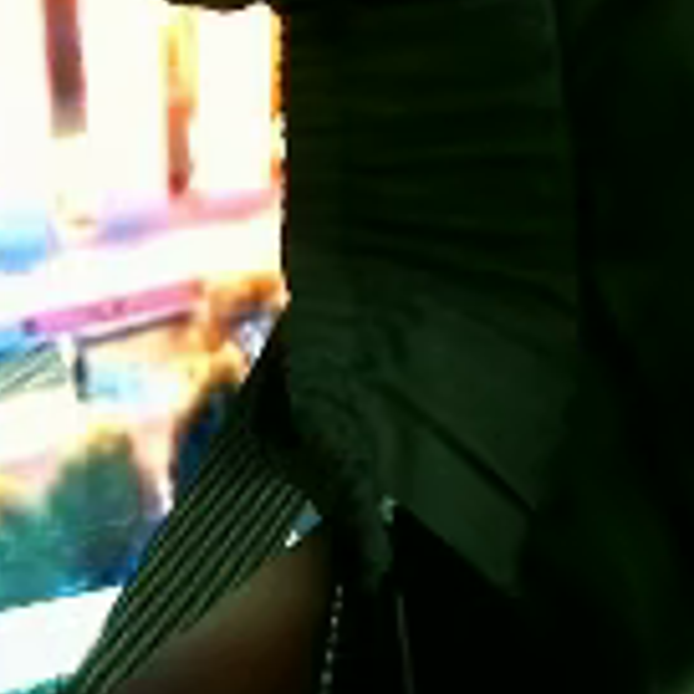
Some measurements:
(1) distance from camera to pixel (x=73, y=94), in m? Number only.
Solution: 0.185
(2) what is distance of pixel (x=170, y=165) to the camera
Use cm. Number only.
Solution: 19.5
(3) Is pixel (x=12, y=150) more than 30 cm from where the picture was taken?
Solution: No
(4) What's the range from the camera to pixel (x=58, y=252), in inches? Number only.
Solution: 7.6
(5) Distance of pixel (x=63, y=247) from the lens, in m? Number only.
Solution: 0.192
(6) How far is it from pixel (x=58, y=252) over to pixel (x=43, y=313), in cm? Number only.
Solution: 1.0
